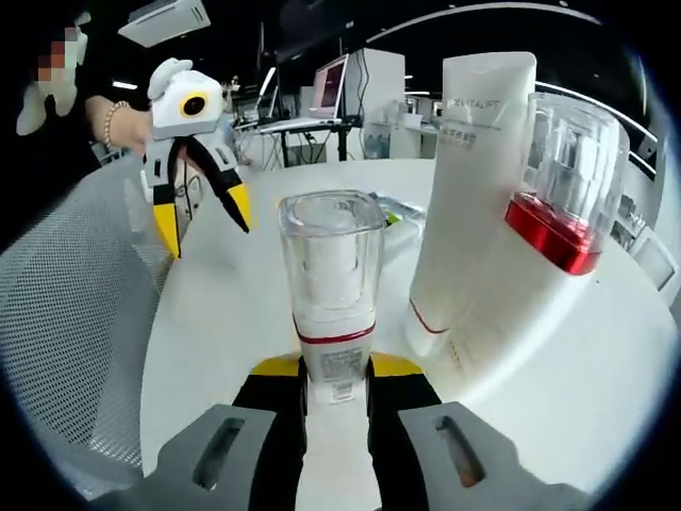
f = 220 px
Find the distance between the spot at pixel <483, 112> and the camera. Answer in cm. 6.4 cm
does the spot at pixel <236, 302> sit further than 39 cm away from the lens No
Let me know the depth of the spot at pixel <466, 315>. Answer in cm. 8.9 cm
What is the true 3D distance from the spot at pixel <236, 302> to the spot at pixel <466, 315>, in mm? 187 mm
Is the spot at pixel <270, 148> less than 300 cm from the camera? Yes
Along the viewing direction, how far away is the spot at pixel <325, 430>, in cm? 10.5 cm
